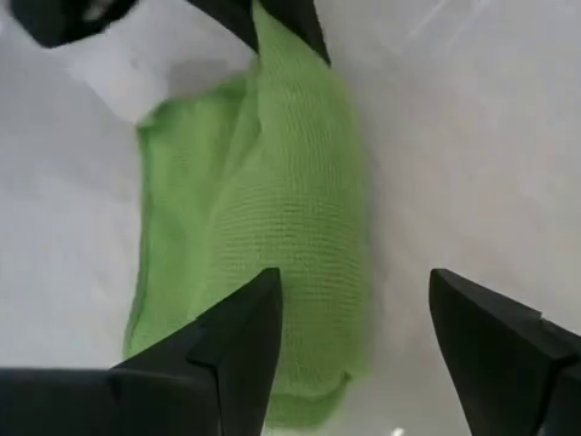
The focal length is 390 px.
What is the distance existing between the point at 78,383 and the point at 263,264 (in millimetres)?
97

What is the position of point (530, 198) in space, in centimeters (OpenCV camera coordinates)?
(9.6, -0.8, 14.7)

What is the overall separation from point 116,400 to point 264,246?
0.098m

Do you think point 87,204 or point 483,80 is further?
point 87,204

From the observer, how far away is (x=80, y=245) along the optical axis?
8.60 inches

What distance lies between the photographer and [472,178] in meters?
0.157

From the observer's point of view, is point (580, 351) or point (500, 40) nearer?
point (580, 351)

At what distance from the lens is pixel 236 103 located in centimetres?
20.5

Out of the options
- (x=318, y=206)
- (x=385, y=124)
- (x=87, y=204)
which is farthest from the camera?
(x=87, y=204)

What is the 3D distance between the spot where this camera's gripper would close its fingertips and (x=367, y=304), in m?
0.049

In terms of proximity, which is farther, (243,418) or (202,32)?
(202,32)

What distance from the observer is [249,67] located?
0.212 m

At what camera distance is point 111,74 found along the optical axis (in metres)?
0.249

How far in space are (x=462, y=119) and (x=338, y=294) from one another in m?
0.096

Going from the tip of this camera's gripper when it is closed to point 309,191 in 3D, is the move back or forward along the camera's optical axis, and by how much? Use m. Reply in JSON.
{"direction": "forward", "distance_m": 0.031}

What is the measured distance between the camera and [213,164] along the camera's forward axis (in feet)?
0.653

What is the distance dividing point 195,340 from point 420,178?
0.128 m

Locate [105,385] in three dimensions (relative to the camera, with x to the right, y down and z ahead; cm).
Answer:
(-1.7, 1.5, 3.7)

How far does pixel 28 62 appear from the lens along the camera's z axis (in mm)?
279

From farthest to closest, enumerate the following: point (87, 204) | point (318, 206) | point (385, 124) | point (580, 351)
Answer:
1. point (87, 204)
2. point (385, 124)
3. point (318, 206)
4. point (580, 351)

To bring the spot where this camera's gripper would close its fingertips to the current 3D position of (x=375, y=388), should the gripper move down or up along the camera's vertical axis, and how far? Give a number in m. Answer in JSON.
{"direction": "down", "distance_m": 0.046}

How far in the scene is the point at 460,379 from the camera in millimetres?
88

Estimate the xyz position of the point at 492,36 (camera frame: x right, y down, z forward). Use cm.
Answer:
(9.2, -8.3, 17.1)

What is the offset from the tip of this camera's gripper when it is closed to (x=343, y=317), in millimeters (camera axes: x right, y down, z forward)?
(-2, 14, 27)

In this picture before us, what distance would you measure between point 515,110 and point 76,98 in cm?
24.7

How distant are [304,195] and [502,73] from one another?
0.108m

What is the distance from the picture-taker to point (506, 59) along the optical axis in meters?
0.166
